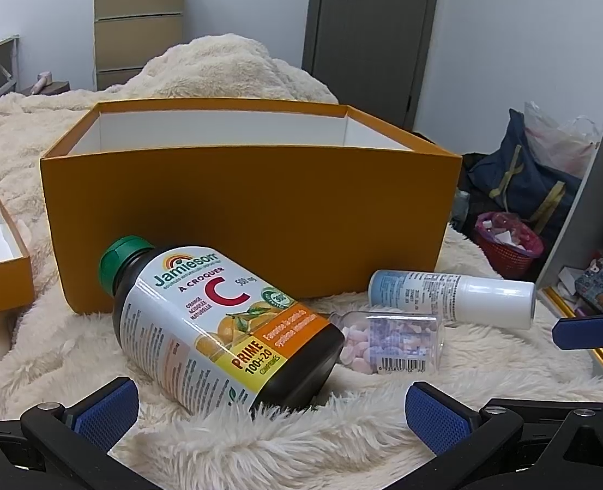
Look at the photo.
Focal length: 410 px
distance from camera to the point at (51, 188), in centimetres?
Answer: About 18 cm
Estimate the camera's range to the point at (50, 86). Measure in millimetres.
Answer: About 1523 mm
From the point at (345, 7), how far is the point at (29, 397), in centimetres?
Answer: About 221 cm
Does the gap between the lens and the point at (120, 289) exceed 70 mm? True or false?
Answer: True
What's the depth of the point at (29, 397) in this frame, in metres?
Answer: About 0.17 m
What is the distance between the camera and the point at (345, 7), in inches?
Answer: About 74 in
